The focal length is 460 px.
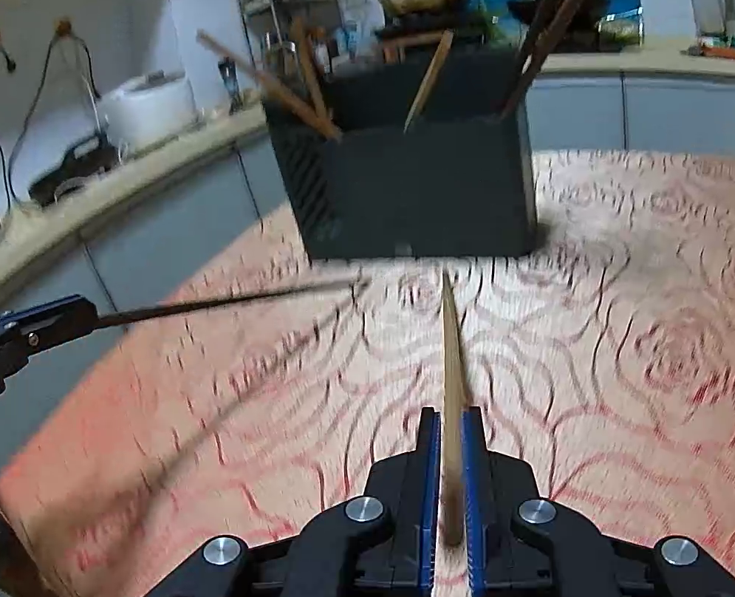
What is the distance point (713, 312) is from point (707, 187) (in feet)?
0.81

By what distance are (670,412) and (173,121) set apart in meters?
1.29

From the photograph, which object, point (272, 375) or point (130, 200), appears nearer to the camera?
point (272, 375)

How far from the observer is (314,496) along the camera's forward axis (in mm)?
204

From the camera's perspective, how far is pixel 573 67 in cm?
92.2

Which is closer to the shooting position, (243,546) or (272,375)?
(243,546)

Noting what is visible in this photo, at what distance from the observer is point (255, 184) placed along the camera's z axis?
1.04 meters

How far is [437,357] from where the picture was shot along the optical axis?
0.27m

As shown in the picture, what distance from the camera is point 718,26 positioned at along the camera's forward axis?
0.92 metres

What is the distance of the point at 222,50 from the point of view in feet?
1.02

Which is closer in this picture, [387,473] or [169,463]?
[387,473]

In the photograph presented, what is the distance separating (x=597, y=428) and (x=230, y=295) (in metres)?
0.34

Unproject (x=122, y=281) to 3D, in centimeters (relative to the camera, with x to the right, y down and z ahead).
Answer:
(-46.0, -3.4, 76.1)

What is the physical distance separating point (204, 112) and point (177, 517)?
53.13 inches

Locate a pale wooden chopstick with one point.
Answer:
(450,360)

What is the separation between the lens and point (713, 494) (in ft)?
0.45

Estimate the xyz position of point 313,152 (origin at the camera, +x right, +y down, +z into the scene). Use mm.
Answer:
(-47, -120, 363)

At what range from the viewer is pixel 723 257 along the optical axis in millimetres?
269
